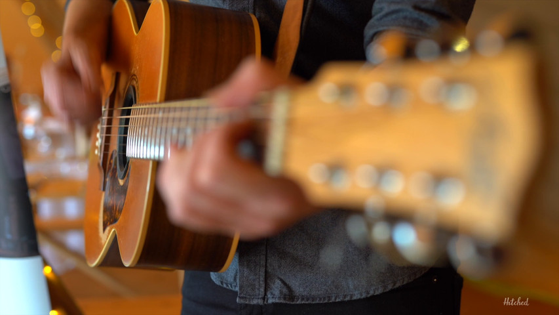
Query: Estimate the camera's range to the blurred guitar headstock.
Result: 355 mm.
